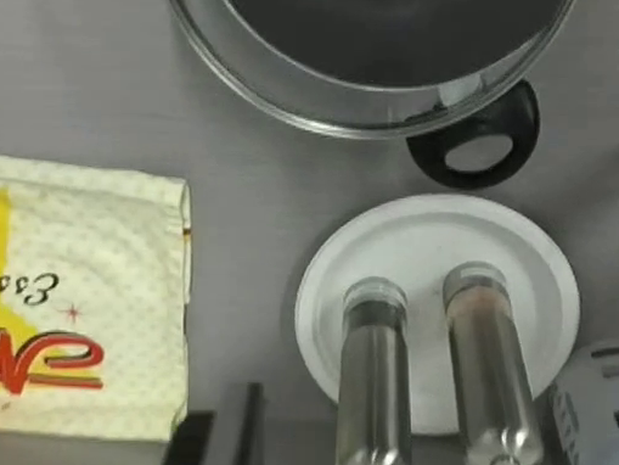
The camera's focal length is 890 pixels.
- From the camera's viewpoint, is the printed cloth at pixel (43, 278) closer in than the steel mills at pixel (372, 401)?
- No
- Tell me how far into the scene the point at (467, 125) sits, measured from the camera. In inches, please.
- 22.1 in
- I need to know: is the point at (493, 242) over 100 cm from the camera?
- No
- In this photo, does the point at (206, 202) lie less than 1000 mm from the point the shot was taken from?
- Yes
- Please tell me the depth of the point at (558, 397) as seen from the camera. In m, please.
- 0.718 m
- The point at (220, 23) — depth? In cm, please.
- 55.4 cm
